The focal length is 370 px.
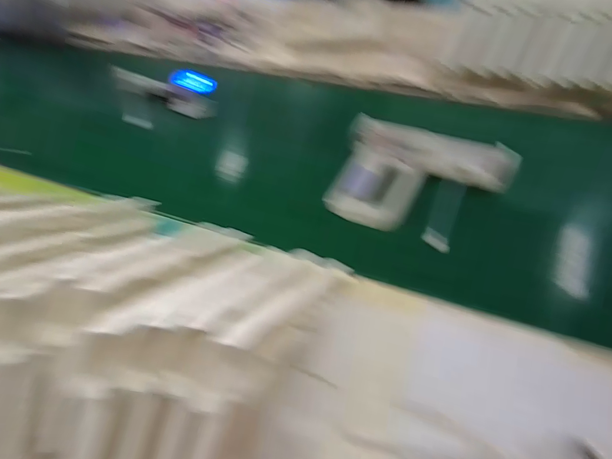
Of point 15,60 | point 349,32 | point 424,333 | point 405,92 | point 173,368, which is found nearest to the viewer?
point 173,368

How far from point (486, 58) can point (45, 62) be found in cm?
159.1

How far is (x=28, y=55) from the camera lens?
136.7 cm

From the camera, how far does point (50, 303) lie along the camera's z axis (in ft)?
0.990

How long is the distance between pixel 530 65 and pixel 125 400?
0.738 meters

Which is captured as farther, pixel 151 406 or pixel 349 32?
pixel 349 32

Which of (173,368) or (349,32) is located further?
(349,32)

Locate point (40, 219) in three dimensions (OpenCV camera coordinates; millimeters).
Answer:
(-285, -10, 394)

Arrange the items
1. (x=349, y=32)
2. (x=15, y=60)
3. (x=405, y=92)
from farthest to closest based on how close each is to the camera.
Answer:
(x=15, y=60) > (x=349, y=32) > (x=405, y=92)

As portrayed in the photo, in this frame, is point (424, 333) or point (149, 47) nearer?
point (424, 333)

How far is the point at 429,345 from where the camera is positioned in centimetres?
40.1

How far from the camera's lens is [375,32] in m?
0.825

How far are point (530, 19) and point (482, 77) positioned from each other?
4.08 inches

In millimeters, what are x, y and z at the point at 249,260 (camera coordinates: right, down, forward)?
(-60, 34, 391)

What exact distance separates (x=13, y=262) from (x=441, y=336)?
424mm

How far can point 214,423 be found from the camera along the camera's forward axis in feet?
0.917

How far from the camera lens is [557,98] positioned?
2.057ft

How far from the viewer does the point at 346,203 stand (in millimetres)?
512

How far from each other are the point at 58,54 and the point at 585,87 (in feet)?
5.676

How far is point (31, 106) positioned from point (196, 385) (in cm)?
173.2

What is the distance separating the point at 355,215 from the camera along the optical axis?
510mm

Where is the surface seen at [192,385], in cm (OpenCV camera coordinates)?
(-8.2, 11.3, 26.6)

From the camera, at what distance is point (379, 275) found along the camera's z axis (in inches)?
30.22
